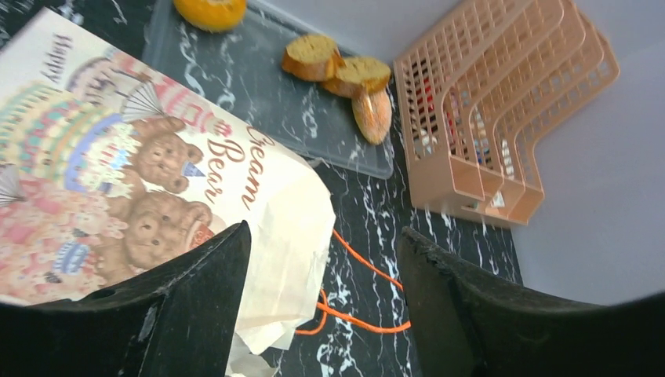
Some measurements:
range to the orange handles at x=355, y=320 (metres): 0.448
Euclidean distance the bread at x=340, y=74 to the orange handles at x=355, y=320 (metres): 0.360
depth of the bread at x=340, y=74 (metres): 0.524
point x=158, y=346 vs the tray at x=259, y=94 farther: tray at x=259, y=94
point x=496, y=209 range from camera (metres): 0.689
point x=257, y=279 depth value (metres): 0.264
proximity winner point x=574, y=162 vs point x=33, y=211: point x=33, y=211
